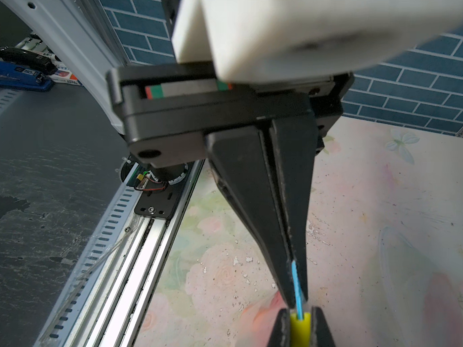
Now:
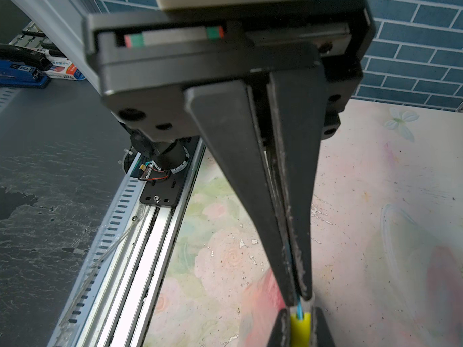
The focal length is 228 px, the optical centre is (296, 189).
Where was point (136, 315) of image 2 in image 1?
[121, 332]
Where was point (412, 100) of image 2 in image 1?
[412, 122]
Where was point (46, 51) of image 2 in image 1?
[52, 56]
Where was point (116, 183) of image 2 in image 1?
[111, 192]
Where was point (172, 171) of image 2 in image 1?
[170, 182]
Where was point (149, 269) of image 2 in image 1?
[138, 284]
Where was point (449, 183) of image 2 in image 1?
[448, 208]
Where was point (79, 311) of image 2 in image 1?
[61, 325]
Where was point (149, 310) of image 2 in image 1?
[135, 327]
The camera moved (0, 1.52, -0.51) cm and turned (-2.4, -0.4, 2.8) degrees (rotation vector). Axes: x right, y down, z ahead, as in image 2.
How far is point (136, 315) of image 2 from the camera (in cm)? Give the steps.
Same point in image 1: (121, 332)
Lens distortion: small, but non-square pixels can throw off triangulation
Depth ~ 37.2 cm
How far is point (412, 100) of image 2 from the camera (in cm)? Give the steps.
Same point in image 1: (412, 122)
Lens distortion: small, but non-square pixels can throw off triangulation
Depth ~ 69.4 cm
